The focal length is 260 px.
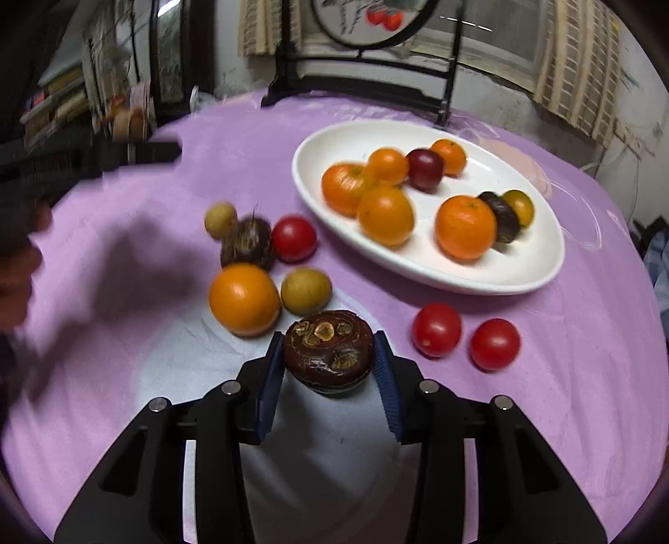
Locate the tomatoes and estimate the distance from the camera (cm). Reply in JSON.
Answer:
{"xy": [437, 330], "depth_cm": 11.9}

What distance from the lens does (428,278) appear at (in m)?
0.125

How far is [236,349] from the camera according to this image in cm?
13.2

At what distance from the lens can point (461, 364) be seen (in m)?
0.127

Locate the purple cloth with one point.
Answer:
[544,377]

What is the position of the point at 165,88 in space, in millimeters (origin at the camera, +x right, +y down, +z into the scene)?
(-1098, -1219, 1096)

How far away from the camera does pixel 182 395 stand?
0.111 m

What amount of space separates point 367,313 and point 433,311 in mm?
39

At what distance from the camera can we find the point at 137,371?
115 mm

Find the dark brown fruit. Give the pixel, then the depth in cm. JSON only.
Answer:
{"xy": [328, 350], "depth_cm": 10.6}

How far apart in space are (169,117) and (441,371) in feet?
6.391

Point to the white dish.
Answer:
(481, 275)

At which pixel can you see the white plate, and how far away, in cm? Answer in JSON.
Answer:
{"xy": [335, 137], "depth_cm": 24.6}

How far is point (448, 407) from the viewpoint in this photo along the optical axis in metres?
0.066

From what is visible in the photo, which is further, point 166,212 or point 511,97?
point 511,97

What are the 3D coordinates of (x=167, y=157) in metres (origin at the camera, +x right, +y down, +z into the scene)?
(-0.091, -0.064, 0.111)

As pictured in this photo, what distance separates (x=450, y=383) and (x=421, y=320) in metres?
0.041

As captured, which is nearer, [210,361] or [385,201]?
[210,361]

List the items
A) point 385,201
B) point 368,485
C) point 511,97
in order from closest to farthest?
point 368,485 → point 385,201 → point 511,97

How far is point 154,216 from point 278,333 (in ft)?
0.629

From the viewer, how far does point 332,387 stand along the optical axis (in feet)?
0.337

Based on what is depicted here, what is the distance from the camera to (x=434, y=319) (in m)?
0.122
